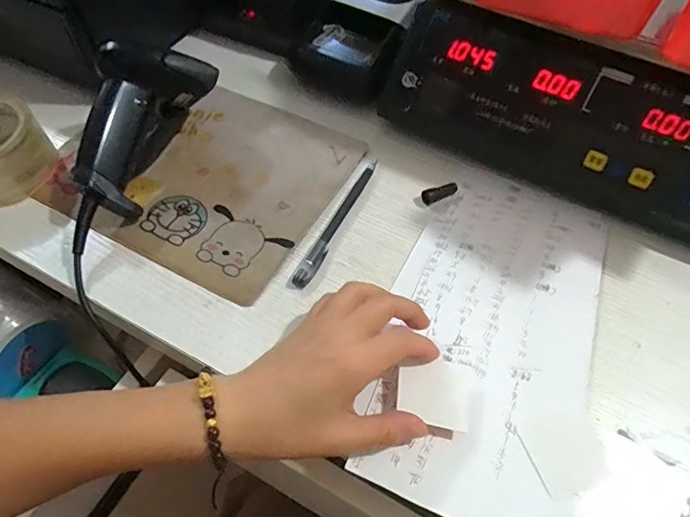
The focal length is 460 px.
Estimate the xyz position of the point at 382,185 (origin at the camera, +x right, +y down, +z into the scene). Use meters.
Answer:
(0.035, -0.068, 0.429)

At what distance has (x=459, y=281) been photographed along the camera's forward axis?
373mm

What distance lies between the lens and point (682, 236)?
0.393 metres

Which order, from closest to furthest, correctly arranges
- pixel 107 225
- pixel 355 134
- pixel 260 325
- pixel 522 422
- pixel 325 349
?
pixel 325 349
pixel 522 422
pixel 260 325
pixel 107 225
pixel 355 134

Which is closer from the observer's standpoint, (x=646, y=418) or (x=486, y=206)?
(x=646, y=418)

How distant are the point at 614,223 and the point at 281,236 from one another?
0.292 m

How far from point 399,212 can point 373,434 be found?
0.201 metres

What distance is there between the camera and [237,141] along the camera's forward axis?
1.496ft

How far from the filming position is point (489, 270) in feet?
1.246

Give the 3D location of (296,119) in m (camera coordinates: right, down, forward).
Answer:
(-0.050, -0.143, 0.479)

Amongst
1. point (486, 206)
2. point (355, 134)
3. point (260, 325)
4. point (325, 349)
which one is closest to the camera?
point (325, 349)

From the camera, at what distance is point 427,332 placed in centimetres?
34.7

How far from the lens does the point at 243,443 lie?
25.5 centimetres

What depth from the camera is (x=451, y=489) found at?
11.26 inches

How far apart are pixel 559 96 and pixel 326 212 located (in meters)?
0.226

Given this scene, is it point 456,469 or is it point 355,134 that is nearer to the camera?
point 456,469

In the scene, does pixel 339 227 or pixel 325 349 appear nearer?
pixel 325 349

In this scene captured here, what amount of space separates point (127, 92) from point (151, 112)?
0.024 meters

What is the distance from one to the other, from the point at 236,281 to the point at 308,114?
0.212 meters

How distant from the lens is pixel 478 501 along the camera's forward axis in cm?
28.4

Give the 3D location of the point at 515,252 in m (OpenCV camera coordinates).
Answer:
(0.144, -0.005, 0.391)

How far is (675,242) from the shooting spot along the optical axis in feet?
1.308

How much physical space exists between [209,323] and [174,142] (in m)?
0.206
